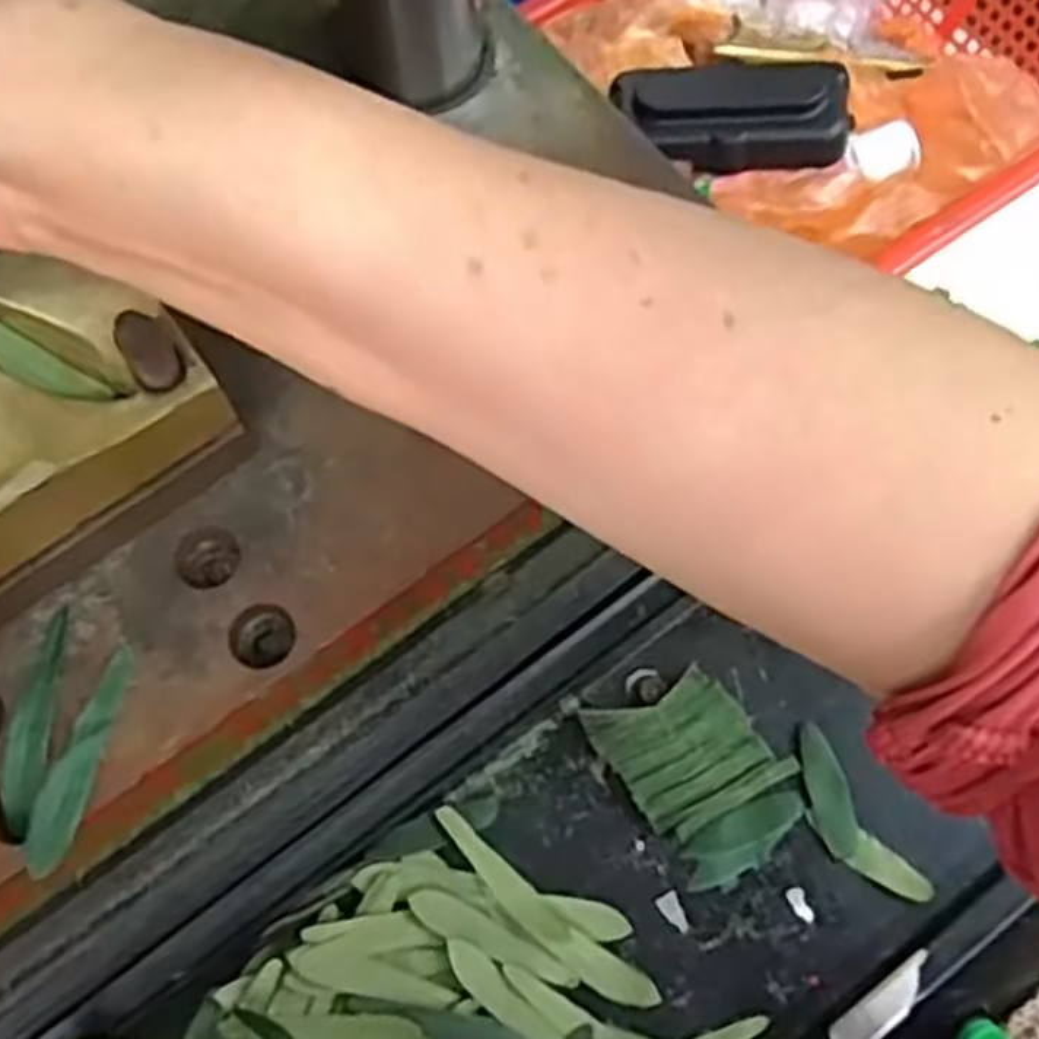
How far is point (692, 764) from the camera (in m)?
0.443
